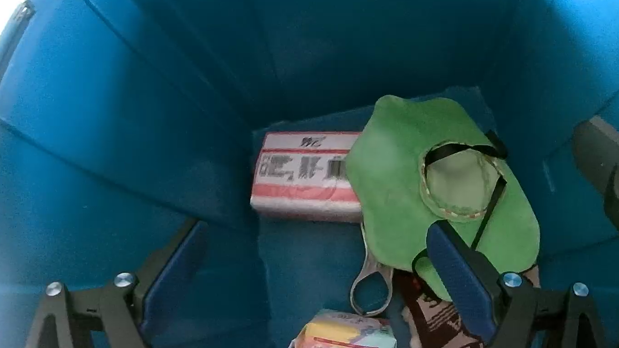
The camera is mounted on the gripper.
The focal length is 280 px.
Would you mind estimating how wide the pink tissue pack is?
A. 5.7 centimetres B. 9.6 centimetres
B
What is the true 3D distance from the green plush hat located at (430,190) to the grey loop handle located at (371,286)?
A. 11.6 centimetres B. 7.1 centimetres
A
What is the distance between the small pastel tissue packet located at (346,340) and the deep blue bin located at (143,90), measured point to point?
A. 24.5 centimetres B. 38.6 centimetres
A
